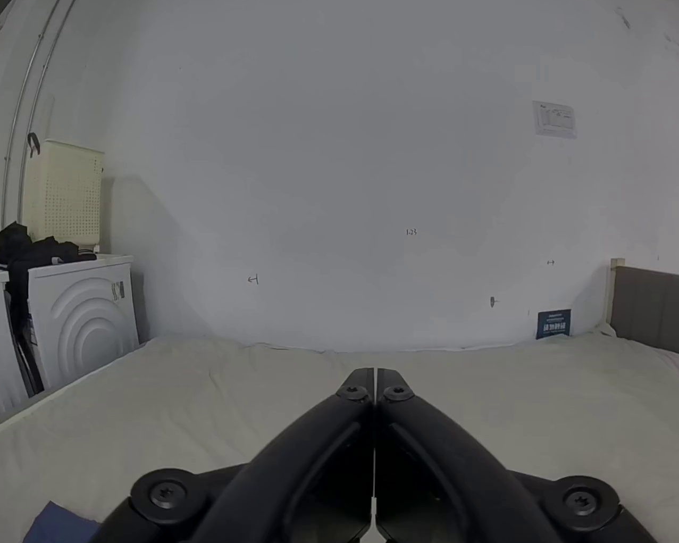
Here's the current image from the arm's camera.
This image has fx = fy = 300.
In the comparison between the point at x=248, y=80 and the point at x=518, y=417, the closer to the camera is the point at x=518, y=417.
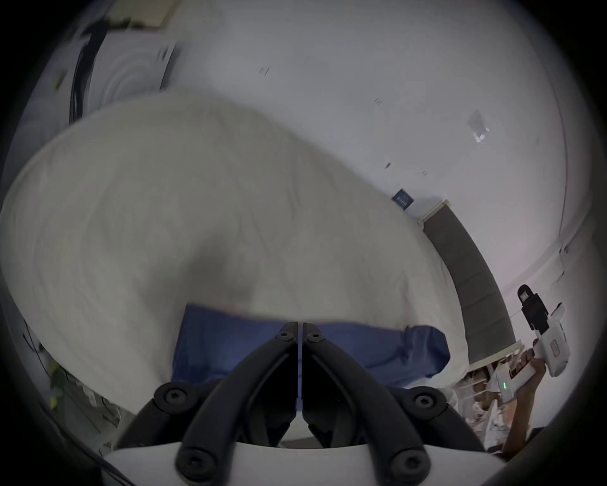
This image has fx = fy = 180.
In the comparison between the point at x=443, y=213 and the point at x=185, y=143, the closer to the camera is the point at x=185, y=143.
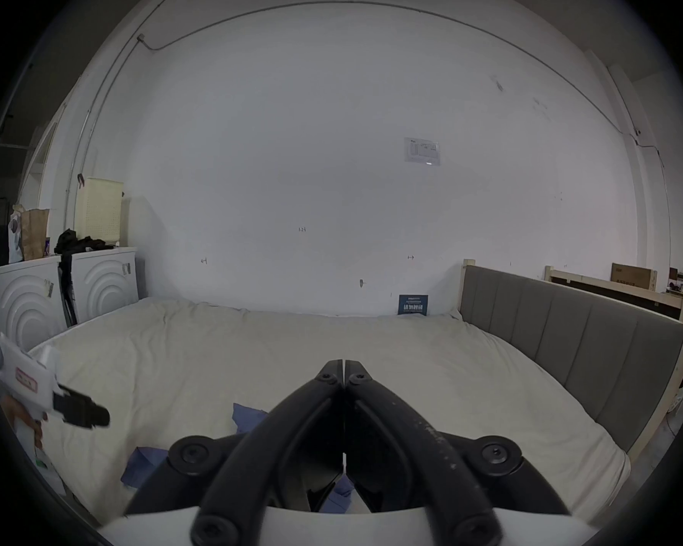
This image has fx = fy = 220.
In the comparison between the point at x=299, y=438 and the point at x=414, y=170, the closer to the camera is the point at x=299, y=438.
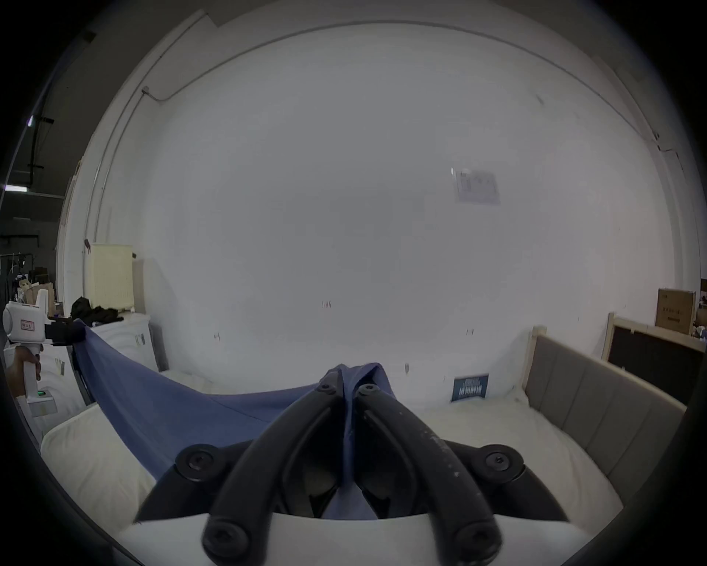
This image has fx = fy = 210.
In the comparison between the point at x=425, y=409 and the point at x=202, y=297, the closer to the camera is the point at x=425, y=409.
